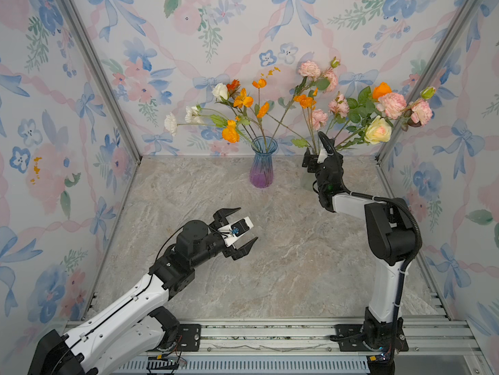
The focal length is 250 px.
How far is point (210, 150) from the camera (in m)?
1.239
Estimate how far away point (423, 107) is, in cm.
67.4
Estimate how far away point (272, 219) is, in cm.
102.2
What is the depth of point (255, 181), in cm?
108.4
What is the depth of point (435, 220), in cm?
92.5
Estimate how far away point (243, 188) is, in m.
1.121
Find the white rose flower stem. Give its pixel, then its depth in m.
(220, 91), 0.838 m
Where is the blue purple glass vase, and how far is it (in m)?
(261, 176), 1.083 m
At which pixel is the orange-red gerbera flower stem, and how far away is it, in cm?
(232, 89), 88.6 cm
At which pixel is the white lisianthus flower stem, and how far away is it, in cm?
(195, 114), 81.1 cm
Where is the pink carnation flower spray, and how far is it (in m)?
(328, 82), 0.907 m
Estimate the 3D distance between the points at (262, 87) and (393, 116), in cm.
40.7
